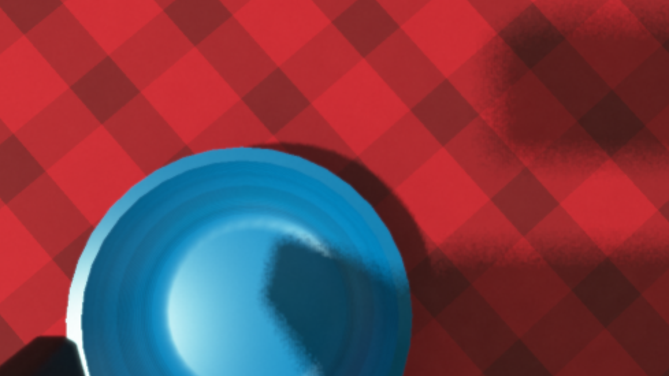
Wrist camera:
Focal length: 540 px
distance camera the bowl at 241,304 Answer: Roughly 131 millimetres.
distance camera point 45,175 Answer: Roughly 138 millimetres.
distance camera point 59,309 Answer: Roughly 136 millimetres.
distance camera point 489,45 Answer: Roughly 139 millimetres.
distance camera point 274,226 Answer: Roughly 132 millimetres.
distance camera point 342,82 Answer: Roughly 139 millimetres.
